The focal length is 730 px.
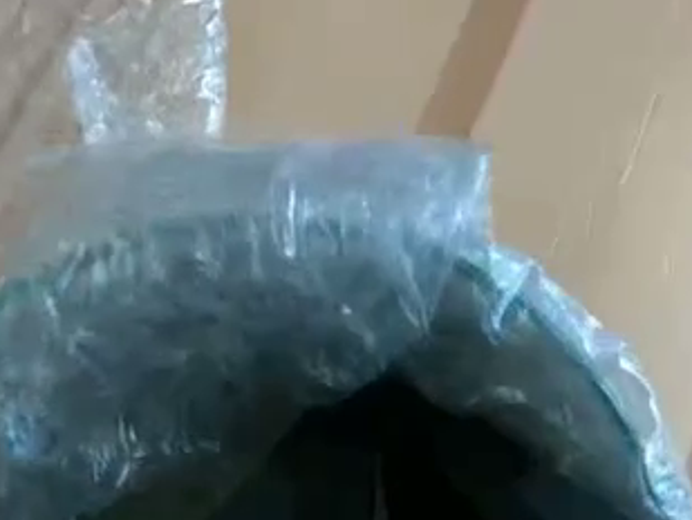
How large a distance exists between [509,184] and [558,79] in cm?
2.5

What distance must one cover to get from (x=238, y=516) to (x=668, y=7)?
149mm

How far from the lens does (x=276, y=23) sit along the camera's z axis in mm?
143

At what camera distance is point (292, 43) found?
0.470 feet

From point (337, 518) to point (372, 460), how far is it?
1.4 cm

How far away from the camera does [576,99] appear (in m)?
0.153

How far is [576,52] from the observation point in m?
0.154

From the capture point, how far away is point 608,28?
157mm

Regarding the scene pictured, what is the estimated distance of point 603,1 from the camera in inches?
6.21

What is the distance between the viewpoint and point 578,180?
151 millimetres

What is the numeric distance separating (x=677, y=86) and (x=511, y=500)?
0.124m

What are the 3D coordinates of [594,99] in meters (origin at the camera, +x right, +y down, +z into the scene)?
(0.052, -0.033, 0.154)

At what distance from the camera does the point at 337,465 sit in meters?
0.072

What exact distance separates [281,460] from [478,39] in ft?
0.351

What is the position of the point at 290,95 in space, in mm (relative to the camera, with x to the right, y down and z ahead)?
(-11, -32, 142)

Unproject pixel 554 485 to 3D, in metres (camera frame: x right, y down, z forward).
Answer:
(0.020, 0.022, 0.069)

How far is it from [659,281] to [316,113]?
7.9 centimetres

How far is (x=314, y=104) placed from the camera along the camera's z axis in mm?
143
